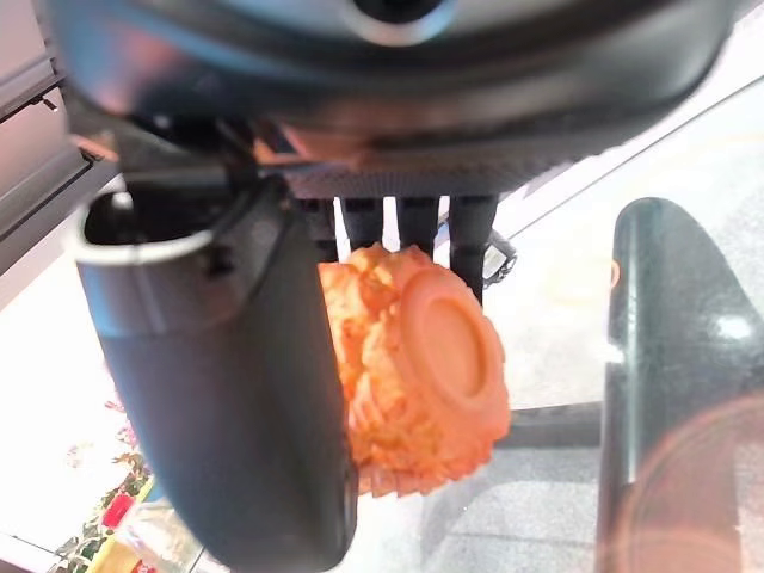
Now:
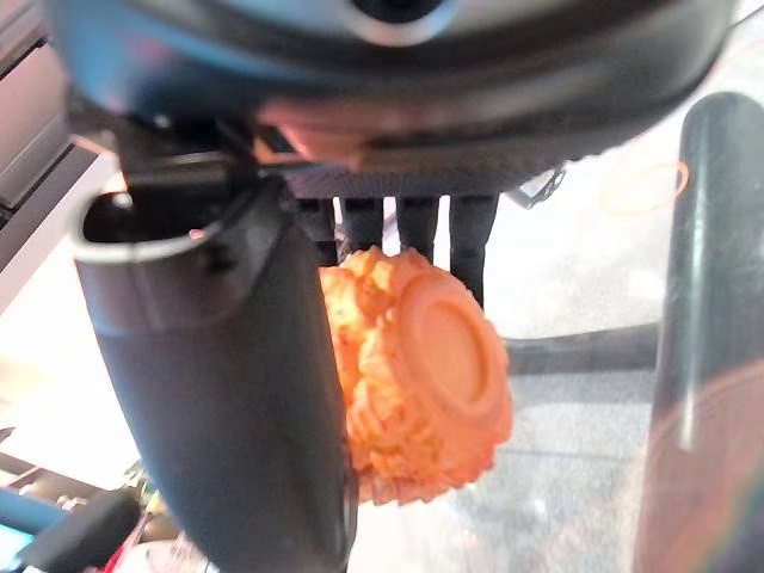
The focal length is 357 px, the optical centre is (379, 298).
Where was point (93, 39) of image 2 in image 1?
on the gripper
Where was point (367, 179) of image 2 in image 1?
on the gripper
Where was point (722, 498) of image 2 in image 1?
out of view
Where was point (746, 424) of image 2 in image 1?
[681, 519]
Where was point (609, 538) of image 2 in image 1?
out of view
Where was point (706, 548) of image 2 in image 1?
out of view
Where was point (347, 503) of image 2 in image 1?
on the gripper
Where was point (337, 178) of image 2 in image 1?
on the gripper
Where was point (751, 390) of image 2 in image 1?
[683, 485]
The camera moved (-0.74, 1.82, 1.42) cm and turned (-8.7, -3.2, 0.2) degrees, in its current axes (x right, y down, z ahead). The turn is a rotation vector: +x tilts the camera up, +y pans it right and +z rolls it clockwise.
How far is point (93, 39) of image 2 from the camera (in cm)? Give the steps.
Same point in image 1: it moves with the camera, so can't triangulate
Depth ≈ 3.8 cm
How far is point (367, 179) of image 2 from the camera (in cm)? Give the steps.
Same point in image 1: it moves with the camera, so can't triangulate
Depth ≈ 7.2 cm
